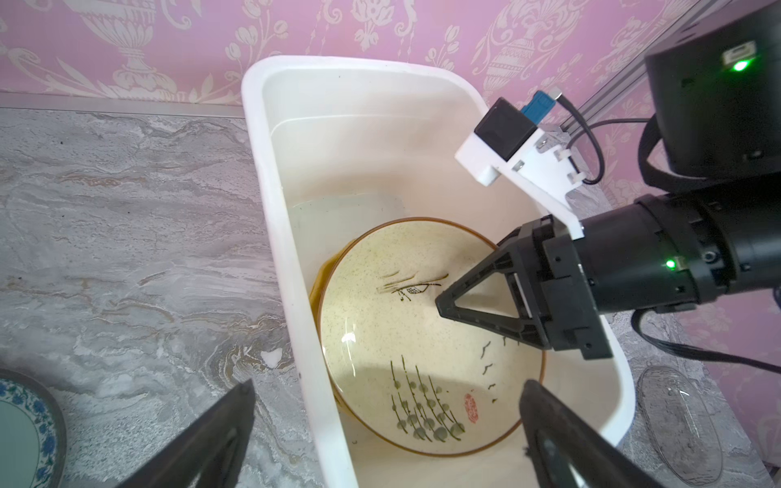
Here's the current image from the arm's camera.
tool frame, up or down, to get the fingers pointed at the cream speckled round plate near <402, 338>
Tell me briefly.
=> Go down.
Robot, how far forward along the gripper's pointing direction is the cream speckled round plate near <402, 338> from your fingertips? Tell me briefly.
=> Still 4.2 in.
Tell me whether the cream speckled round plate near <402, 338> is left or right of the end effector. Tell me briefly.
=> Easy: right.
